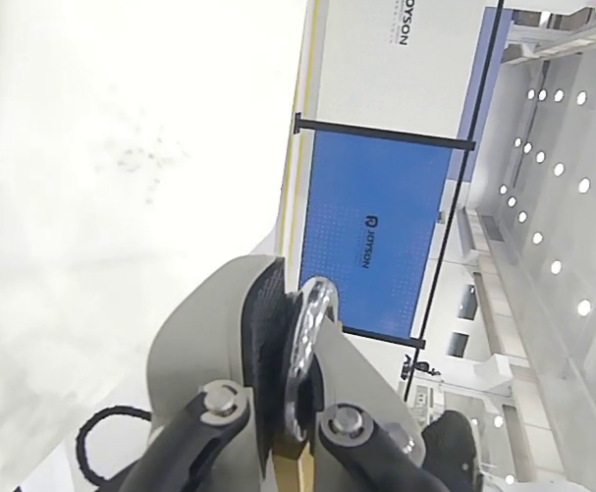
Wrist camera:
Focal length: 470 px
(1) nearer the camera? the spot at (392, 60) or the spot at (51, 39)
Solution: the spot at (51, 39)
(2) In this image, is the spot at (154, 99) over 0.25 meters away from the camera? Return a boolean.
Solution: true
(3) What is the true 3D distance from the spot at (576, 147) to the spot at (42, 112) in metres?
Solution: approx. 10.498 meters
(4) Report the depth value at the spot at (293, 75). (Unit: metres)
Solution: approx. 0.700 meters
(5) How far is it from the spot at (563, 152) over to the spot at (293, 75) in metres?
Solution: approx. 10.141 meters
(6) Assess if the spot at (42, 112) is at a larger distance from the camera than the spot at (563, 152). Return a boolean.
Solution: false
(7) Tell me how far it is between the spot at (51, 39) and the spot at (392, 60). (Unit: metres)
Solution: approx. 2.992 meters
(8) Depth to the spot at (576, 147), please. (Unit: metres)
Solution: approx. 9.057 meters
